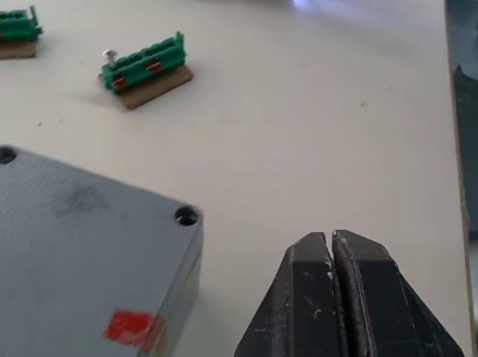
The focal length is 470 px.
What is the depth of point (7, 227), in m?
0.133
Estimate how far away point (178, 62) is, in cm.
25.2
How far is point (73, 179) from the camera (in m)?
0.148
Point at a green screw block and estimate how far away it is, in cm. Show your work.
Pixel: (156, 61)
Edge pixels: (104, 83), (183, 47)
Apparent span = sqrt((183 - 104)^2 + (83 - 47)^2) = 87 px
Physical span ≈ 4.6 cm
Depth = focal length * physical span / apparent span = 470 * 4.6 / 87 = 24.9 cm
